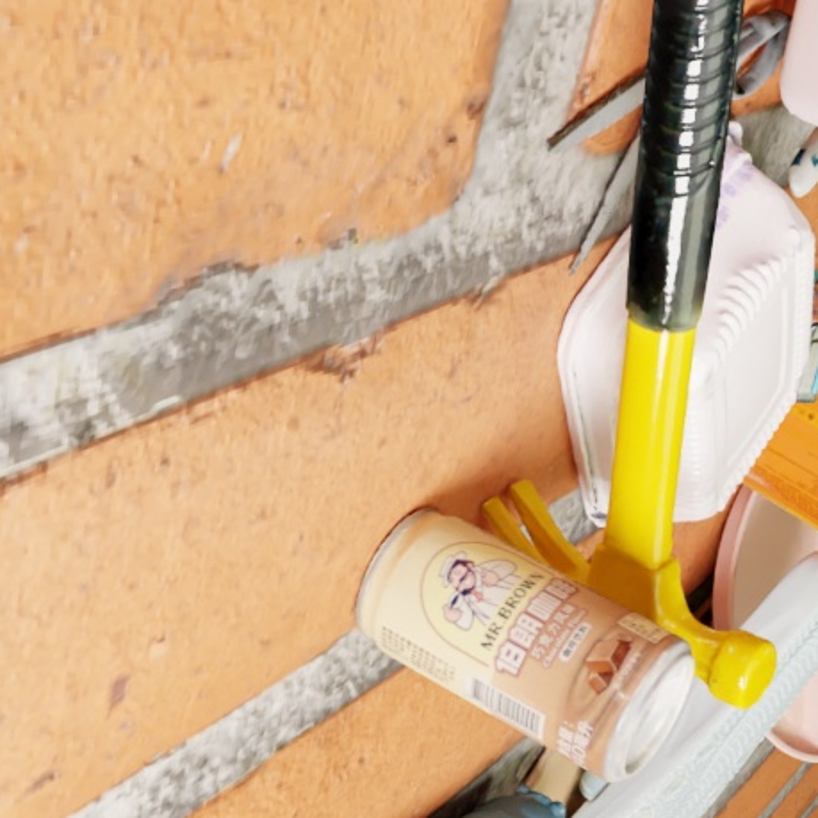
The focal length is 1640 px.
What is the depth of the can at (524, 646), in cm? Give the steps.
Edge pixels: (371, 558), (673, 727)
True size ~ 12.7 cm
Size in the image = sqrt((673 - 371)**2 + (727 - 558)**2) = 346 px
Distance from the camera = focal length * true size / size in the image = 1640 * 12.7 / 346 = 60.2 cm
